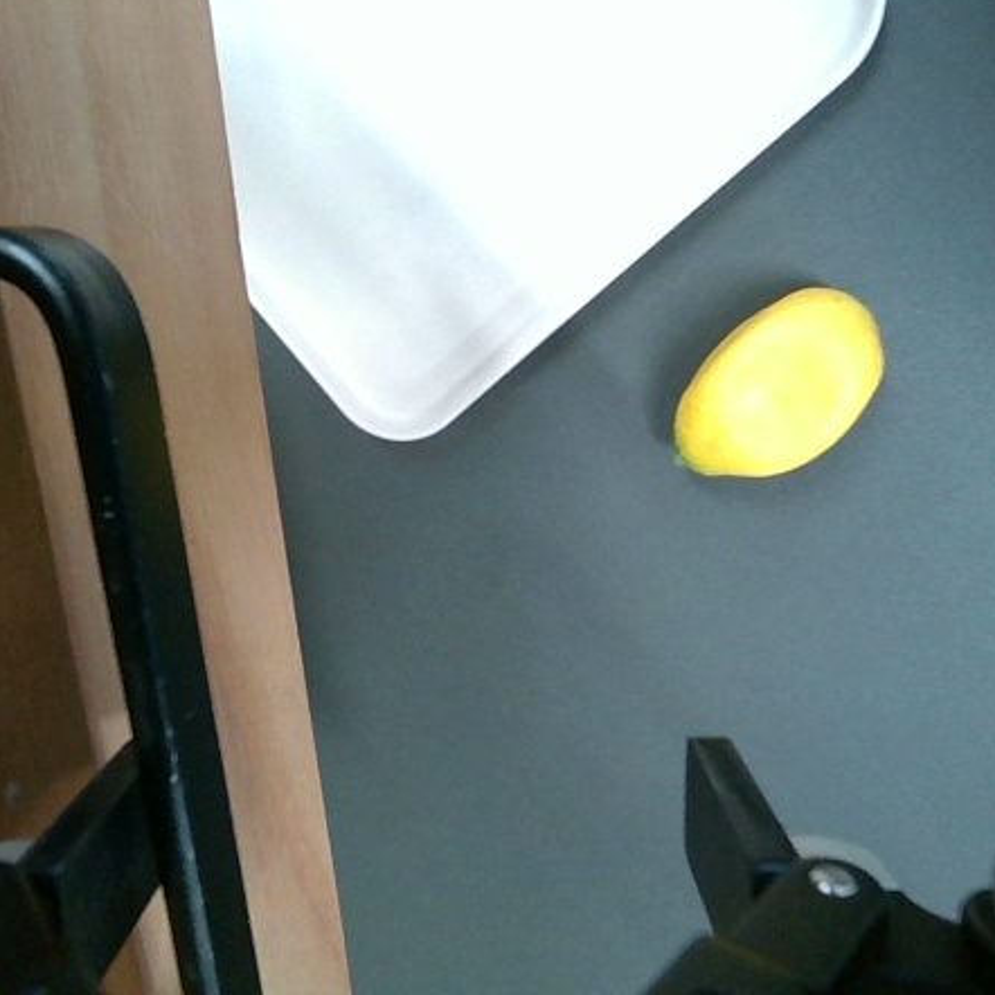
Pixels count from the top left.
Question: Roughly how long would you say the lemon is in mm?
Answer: roughly 82 millimeters

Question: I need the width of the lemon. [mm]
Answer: roughly 54 millimeters

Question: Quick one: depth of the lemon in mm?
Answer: roughly 308 millimeters

